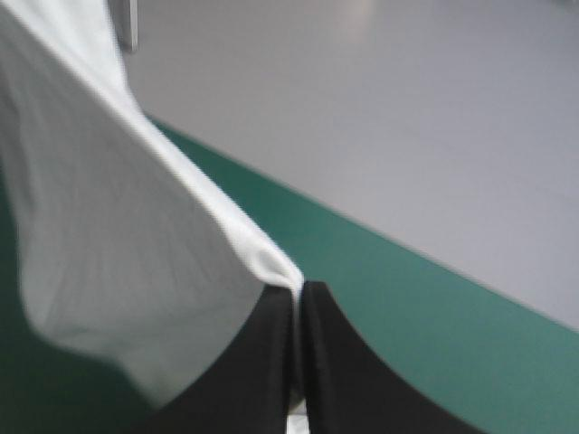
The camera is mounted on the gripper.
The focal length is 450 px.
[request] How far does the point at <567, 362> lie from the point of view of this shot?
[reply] 70.0 cm
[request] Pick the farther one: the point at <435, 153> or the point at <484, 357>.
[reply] the point at <435, 153>
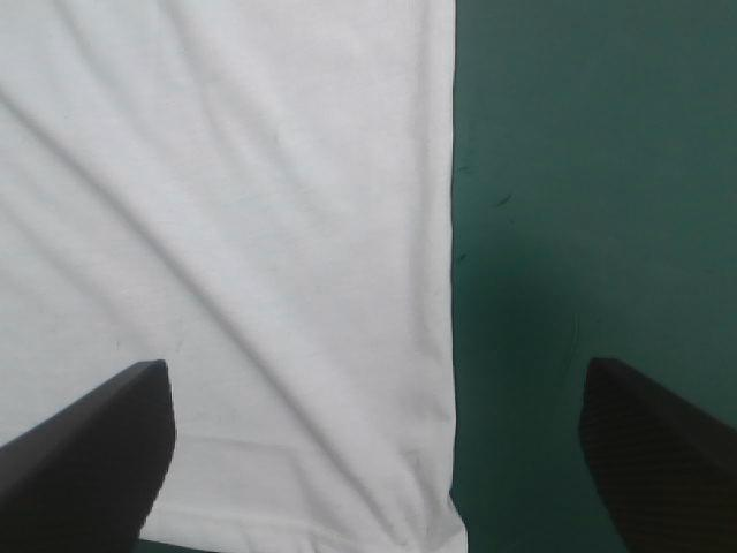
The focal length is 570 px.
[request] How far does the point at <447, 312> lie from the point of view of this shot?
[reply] 26.1 cm
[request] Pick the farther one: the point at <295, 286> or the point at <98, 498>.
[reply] the point at <295, 286>
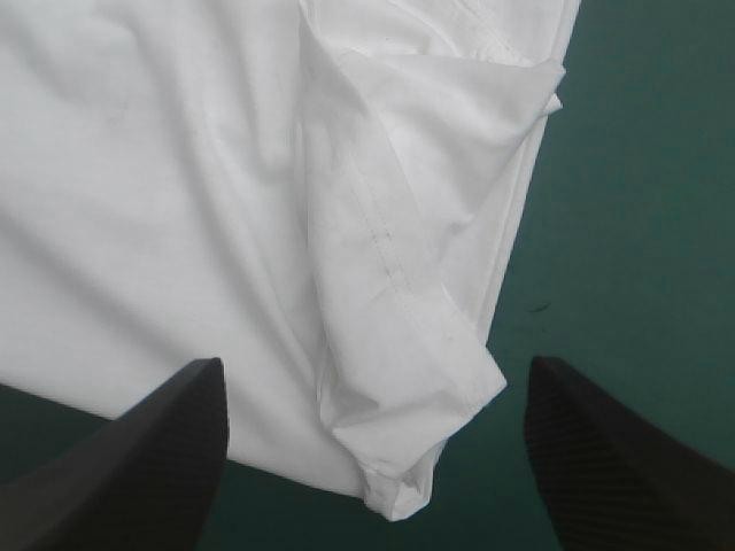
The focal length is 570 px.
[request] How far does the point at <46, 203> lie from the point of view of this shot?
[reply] 26.0 cm
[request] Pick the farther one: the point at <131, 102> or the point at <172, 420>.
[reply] the point at <131, 102>
